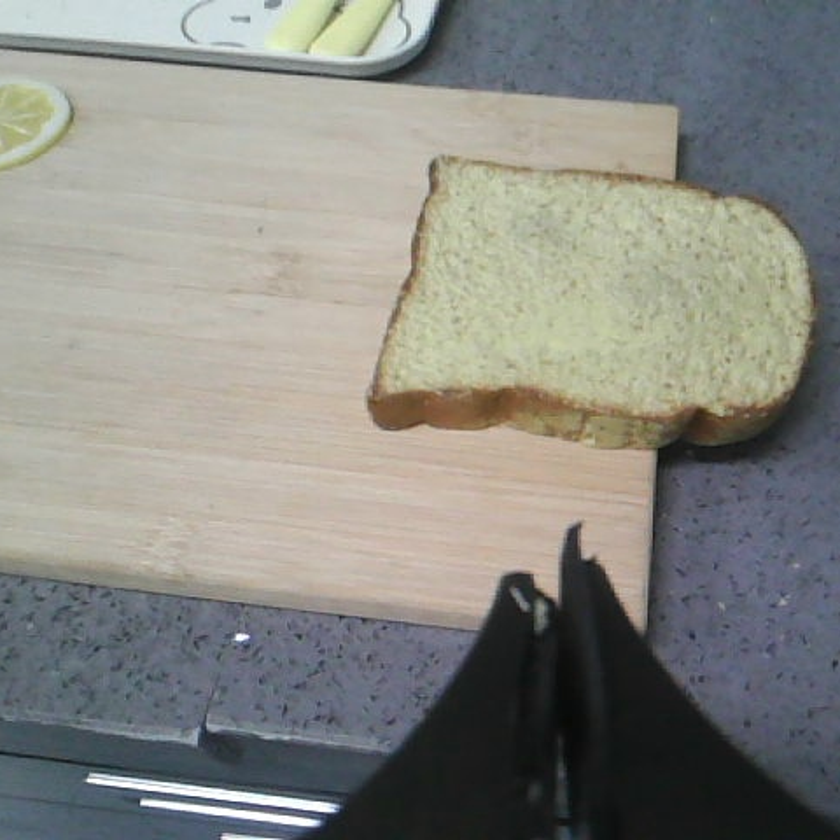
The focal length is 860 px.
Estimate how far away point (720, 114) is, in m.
0.40
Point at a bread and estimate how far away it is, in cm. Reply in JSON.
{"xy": [592, 307], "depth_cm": 29.3}
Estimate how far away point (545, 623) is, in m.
0.10
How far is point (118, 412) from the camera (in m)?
0.29
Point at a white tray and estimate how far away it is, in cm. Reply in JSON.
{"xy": [177, 30], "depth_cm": 43.0}
